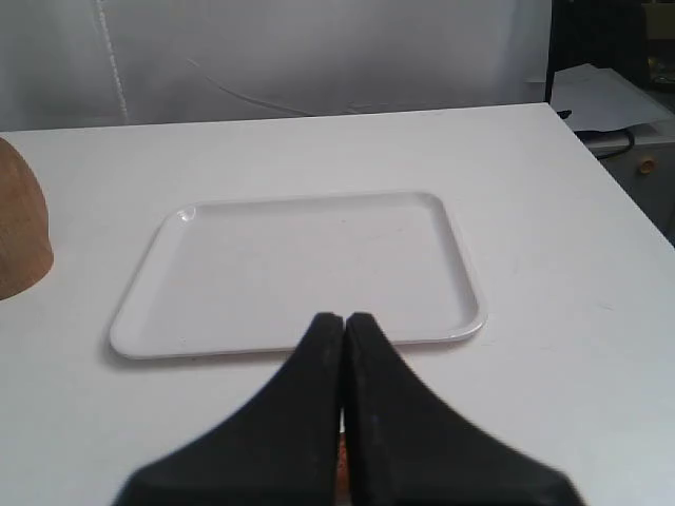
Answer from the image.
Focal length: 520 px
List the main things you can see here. White tray, white table, brown rounded object, dark gripper fingers, partly hidden reddish-brown object, grey backdrop
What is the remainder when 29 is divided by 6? The remainder is 5, because 6 times 4 is 24 and 29 minus 24 is 5.
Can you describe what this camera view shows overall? A white tabletop holds an empty, shallow white tray with rounded corners. A brown rounded object is partly visible at the left edge, and dark gripper fingers reach in from the bottom, partly covering a small reddish-brown object. Behind the table is a greyish, wrinkled sheet-like surface, with some darker clutter at the upper right.
How far does the tray at pixel x=307, y=265 sit to either side of the jaws? 0.9 inches left.
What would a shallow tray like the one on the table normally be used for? It is normally used for holding or carrying small items together.
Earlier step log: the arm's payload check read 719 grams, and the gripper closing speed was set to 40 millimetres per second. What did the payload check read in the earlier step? 719 grams
